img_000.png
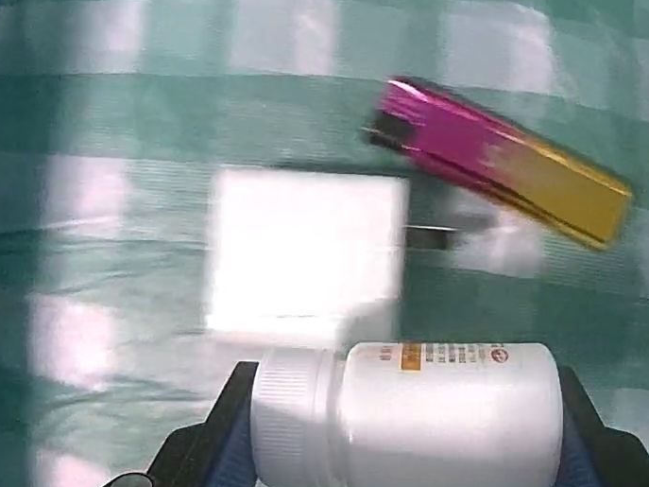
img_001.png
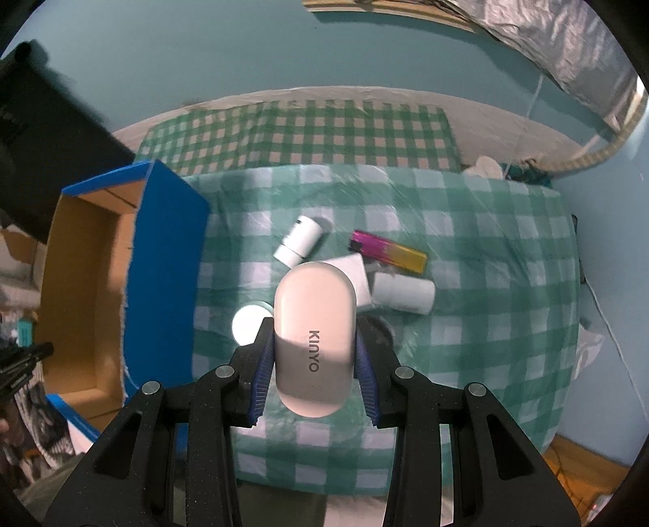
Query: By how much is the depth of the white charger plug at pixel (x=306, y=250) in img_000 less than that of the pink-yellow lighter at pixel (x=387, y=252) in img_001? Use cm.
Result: 9.0 centimetres.
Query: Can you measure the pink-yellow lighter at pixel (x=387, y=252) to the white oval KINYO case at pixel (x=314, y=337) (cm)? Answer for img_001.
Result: 16.5 centimetres.
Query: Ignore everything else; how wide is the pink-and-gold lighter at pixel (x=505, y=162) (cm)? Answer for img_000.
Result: 2.4 centimetres.
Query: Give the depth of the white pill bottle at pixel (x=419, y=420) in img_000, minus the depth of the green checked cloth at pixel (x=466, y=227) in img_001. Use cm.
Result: -13.9 centimetres.
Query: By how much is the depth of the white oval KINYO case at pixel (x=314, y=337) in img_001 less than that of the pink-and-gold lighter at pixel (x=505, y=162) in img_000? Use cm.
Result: 6.8 centimetres.
